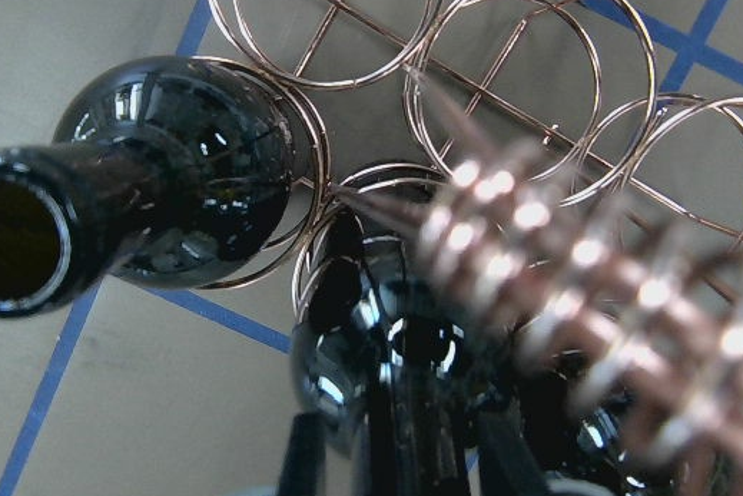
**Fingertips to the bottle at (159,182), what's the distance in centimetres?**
8.6

